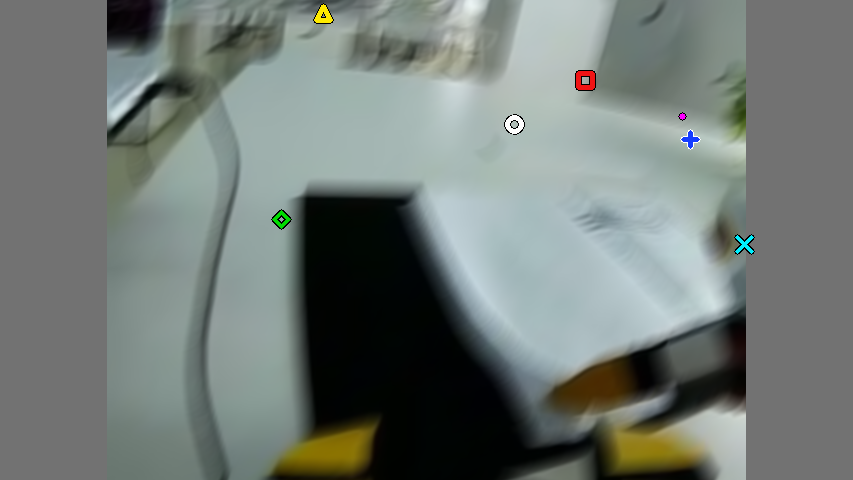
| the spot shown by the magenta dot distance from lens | 283 cm |
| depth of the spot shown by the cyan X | 19 cm |
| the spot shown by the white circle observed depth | 79 cm |
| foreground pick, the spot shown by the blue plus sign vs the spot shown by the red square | the spot shown by the blue plus sign |
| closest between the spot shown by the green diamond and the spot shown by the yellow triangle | the spot shown by the green diamond |
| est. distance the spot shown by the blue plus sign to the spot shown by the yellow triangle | 223 cm |
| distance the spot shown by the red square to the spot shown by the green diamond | 315 cm |
